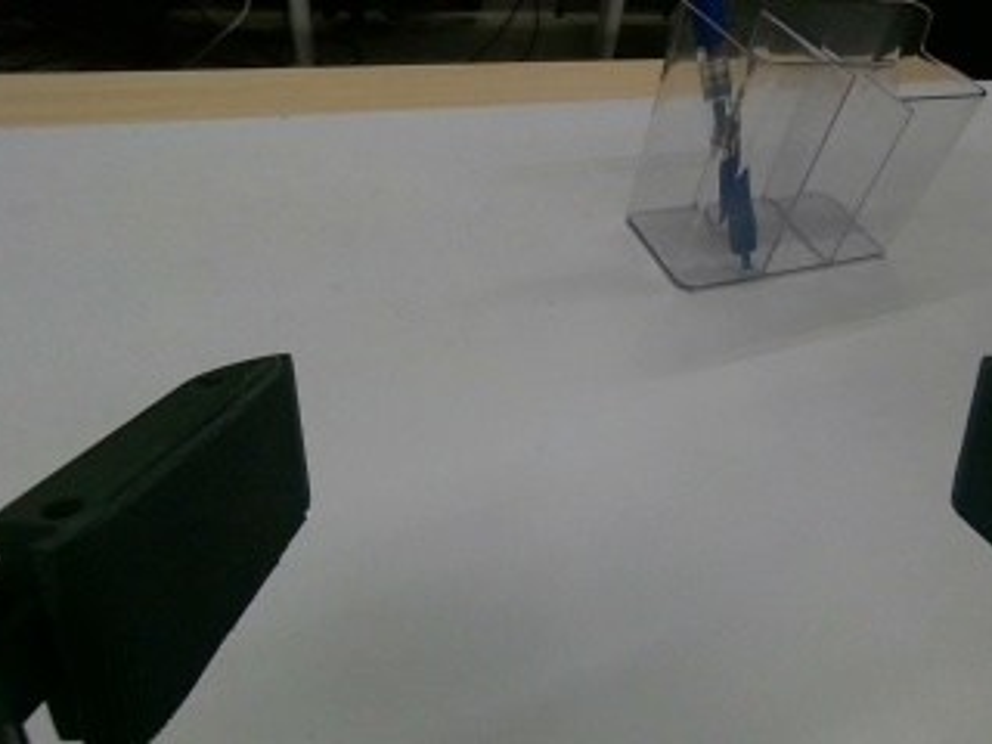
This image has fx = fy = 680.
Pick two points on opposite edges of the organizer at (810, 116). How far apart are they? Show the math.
Real size ≈ 13.5 cm
Edge pixels: (646, 144), (953, 144)
Size in pixels = 953 - 646 = 307 px
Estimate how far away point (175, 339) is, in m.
0.231
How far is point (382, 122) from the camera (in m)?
0.349
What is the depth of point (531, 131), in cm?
36.8
